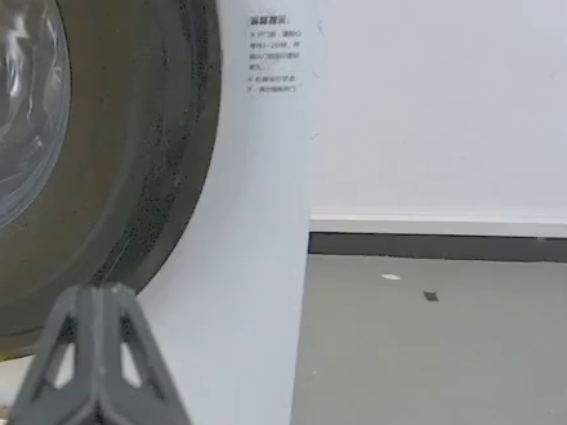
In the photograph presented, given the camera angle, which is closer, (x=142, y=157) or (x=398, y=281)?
(x=142, y=157)

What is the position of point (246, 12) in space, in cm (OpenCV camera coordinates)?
(-2.3, -11.8, 39.4)

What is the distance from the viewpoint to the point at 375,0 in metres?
0.91

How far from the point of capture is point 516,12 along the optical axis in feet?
3.05

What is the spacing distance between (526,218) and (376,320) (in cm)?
27.9

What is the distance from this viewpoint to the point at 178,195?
407mm

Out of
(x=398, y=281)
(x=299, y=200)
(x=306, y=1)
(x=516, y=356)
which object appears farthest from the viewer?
(x=398, y=281)

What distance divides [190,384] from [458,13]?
0.63 m

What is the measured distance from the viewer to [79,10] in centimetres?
36.8

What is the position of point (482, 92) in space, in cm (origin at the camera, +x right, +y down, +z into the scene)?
(25.5, -15.8, 97.6)

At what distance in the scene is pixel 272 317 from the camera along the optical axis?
50.7cm

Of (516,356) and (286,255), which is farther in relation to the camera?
(516,356)

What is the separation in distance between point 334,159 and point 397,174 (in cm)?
9.4

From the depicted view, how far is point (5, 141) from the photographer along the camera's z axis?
0.46 metres

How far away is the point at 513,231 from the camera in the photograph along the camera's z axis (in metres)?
1.07

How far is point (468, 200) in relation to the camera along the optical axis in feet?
3.45

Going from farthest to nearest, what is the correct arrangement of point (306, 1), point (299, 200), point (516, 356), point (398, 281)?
point (398, 281) > point (516, 356) > point (299, 200) > point (306, 1)

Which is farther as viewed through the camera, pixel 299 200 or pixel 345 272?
pixel 345 272

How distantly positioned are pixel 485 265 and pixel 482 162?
6.70 inches

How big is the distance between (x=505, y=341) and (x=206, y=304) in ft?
1.85

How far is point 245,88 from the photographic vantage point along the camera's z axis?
41.6cm

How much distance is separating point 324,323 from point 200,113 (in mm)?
612

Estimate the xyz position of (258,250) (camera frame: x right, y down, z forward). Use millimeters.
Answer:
(-18, 28, 476)
